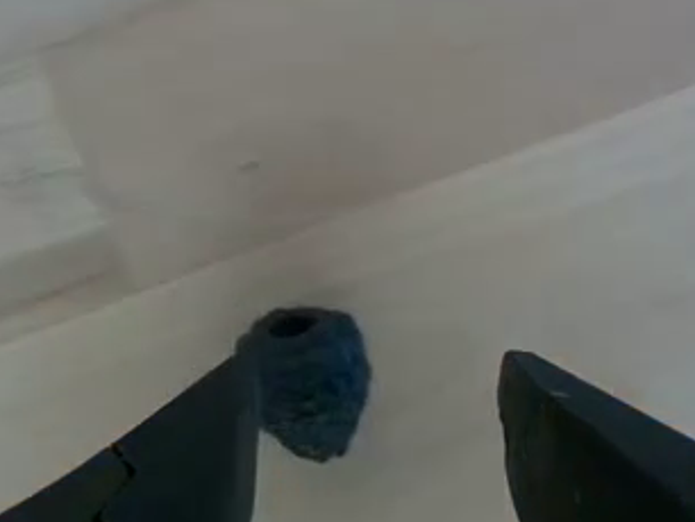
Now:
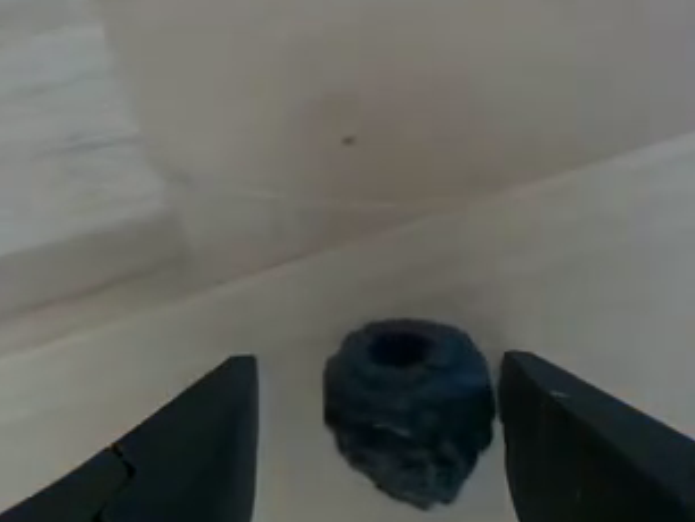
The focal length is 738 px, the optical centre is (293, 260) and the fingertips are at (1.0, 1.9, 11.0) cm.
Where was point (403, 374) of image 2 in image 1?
[290, 344]
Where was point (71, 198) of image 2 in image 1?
[23, 221]
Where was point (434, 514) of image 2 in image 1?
[329, 465]
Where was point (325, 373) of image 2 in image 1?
[235, 349]
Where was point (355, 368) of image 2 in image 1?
[257, 341]
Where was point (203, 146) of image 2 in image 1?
[133, 174]
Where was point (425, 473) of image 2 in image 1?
[320, 430]
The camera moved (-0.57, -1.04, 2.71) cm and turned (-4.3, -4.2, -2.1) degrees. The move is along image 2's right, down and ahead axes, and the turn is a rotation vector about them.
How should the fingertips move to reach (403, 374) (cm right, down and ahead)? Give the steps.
In image 1: (290, 344)
Lens distortion: small
With the camera's turn undone = (290, 344) rotated by (4.3, 4.2, 2.1) degrees = (342, 289)
Parallax in y = 289 - 374 = -85 px
Pixels from centre = 289 - 260 = 29 px
Depth = (focal length * move down - pixels from centre * move ahead) / parallax = (738 * (-1.04) - 29 * 2.71) / (-85) = (-767.52 - 78.59) / (-85) = -846.11 / (-85) = 10.0 cm
Right of the camera = (x - centre x) * depth / focal length = (403 - 293) * 10.0 / 738 = 1.5 cm
Down from the camera = (y - centre y) * depth / focal length = (374 - 260) * 10.0 / 738 = 1.5 cm
Offset = (right, down, depth) - fingertips = (1.5, 1.5, 10.0) - (1.0, 1.9, 11.0) = (0.5, -0.4, -1.0) cm
Between the fingers? yes
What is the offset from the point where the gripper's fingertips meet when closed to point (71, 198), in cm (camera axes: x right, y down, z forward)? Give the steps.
In image 1: (23, 221)
Lens distortion: small
With the camera's turn undone = (23, 221) rotated by (4.3, 4.2, 2.1) degrees = (84, 158)
Parallax in y = 158 - 198 = -40 px
Pixels from centre = 158 - 260 = -102 px
Depth = (focal length * move down - pixels from centre * move ahead) / parallax = (738 * (-1.04) - (-102) * 2.71) / (-40) = (-767.52 - (-276.42)) / (-40) = -491.1 / (-40) = 12.3 cm
Right of the camera = (x - centre x) * depth / focal length = (71 - 293) * 12.3 / 738 = -3.7 cm
Down from the camera = (y - centre y) * depth / focal length = (198 - 260) * 12.3 / 738 = -1.0 cm
Offset = (right, down, depth) - fingertips = (-3.7, -1.0, 12.3) - (1.0, 1.9, 11.0) = (-4.7, -2.9, 1.3) cm
Between the fingers? no
